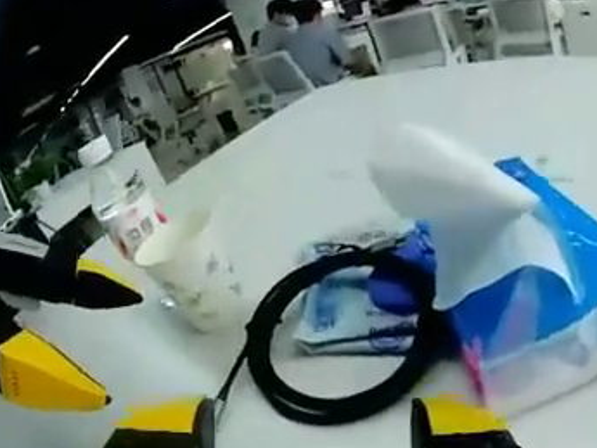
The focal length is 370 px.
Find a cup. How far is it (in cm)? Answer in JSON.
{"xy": [180, 256], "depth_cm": 25.2}
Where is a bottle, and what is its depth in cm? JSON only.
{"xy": [123, 204], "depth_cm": 29.6}
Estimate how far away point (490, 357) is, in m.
0.138
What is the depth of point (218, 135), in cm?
397.6
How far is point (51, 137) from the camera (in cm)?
404.0
